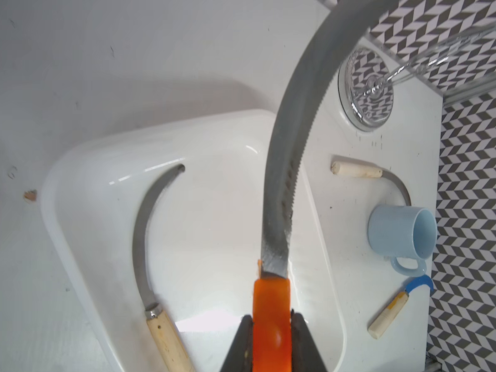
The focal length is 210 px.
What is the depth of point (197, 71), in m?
0.280
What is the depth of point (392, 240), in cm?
39.6
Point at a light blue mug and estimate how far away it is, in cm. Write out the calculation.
Location: (402, 227)
Opposite edges: (400, 273), (403, 206)
Span in pixels = sqrt((403 - 400)^2 + (273 - 206)^2) = 67 px
Physical span ≈ 13.4 cm
Distance = focal length * physical span / span in pixels = 210 * 13.4 / 67 = 42.0 cm
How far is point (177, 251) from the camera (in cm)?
26.7
